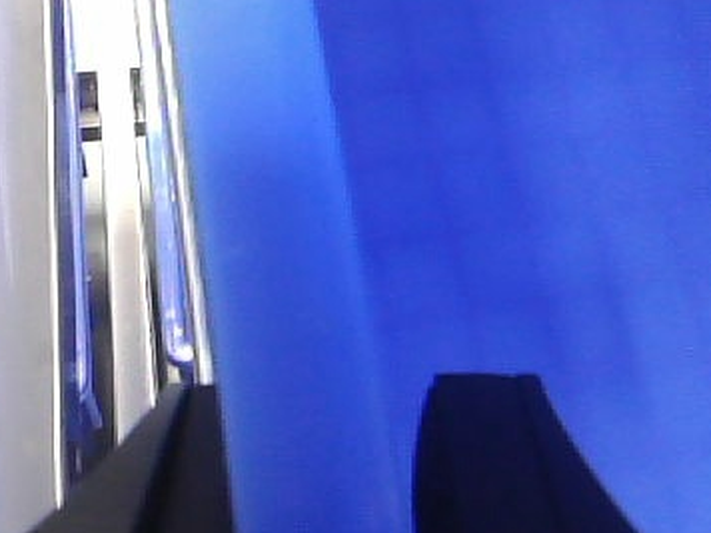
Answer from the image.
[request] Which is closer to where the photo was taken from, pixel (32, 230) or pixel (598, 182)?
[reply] Pixel (598, 182).
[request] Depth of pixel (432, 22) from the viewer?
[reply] 27.5 cm.
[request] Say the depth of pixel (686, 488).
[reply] 26.9 cm.
